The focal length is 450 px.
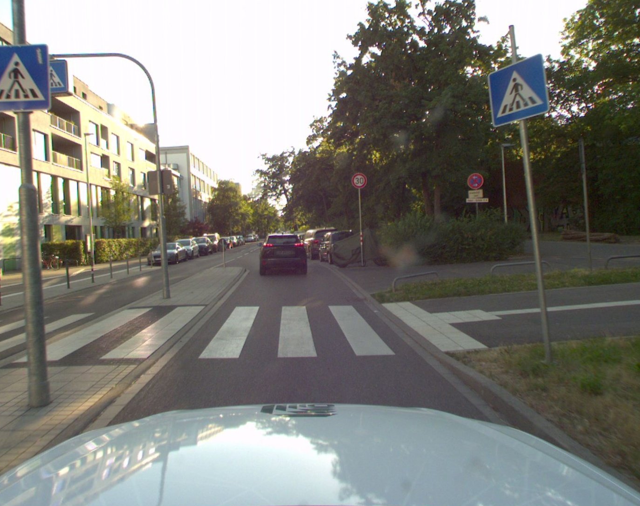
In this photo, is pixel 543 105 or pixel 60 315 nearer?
pixel 543 105

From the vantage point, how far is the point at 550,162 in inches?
1221

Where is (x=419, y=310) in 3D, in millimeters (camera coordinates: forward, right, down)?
(8714, 1840, 1064)

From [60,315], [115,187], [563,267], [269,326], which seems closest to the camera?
[269,326]

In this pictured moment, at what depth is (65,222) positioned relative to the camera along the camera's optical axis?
113 ft

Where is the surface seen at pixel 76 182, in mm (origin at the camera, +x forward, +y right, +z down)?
(36883, -20836, -5955)

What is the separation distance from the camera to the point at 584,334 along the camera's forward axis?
618 cm

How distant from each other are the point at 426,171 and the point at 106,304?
14080 mm

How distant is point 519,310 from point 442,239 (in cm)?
953

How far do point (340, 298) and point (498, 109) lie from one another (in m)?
6.70

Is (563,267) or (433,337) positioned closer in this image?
(433,337)

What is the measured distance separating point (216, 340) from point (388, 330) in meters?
2.67

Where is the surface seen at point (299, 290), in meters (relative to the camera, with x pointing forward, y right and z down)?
(12.19, -0.60, 0.99)

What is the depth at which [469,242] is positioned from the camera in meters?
17.6

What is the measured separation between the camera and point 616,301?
8.31m

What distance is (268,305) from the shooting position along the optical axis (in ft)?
32.2

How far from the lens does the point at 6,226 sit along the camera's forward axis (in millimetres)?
26952

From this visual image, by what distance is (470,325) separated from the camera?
7237mm

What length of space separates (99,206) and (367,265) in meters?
31.9

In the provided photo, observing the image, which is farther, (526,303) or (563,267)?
(563,267)

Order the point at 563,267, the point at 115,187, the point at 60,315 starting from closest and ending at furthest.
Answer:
the point at 60,315 → the point at 563,267 → the point at 115,187

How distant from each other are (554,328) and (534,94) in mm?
3529

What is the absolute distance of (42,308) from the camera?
1117 centimetres
